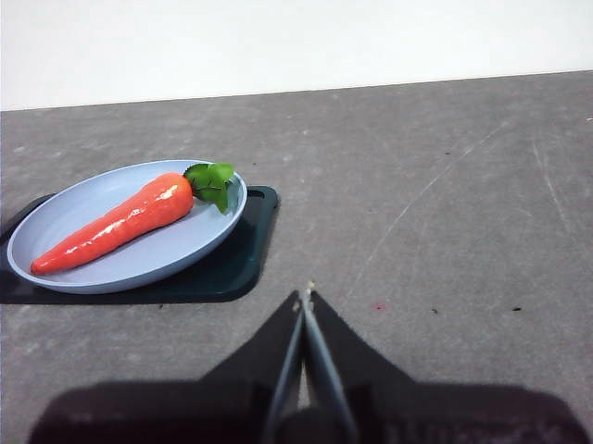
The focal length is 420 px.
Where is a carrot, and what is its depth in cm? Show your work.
Location: (163, 201)
Opposite edges: (60, 242), (227, 180)
Span in the image = sqrt((227 - 60)^2 + (242 - 180)^2) = 178 px
Actual span ≈ 14.1 cm
Depth = focal length * actual span / span in the image = 420 * 14.1 / 178 = 33.3 cm
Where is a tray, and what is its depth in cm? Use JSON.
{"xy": [229, 272], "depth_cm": 32.1}
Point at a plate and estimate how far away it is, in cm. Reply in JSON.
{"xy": [170, 249], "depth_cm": 34.7}
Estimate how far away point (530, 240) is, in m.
0.329
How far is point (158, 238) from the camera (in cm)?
36.1
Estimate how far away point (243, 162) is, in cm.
50.1
